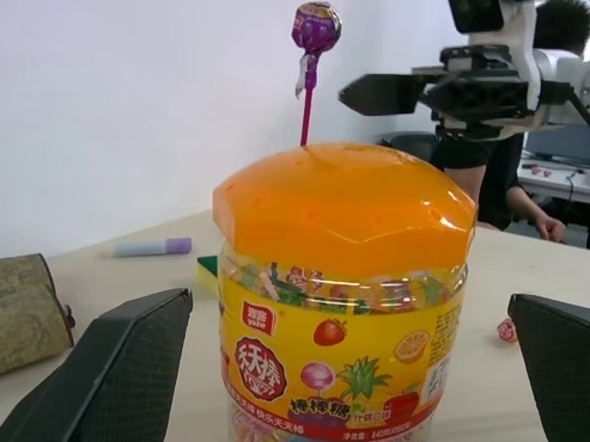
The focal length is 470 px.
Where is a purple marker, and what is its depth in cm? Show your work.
Pixel: (153, 245)
Opposite edges: (112, 249), (191, 246)
Apparent size = √((191 - 112)² + (249 - 246)²) = 79 px
Actual size ≈ 9.4 cm
Distance from the camera = focal length · actual size / apparent size = 470 · 9.4 / 79 = 55.9 cm
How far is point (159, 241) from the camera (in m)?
0.589
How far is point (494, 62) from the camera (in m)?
0.306
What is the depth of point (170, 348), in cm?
8.9
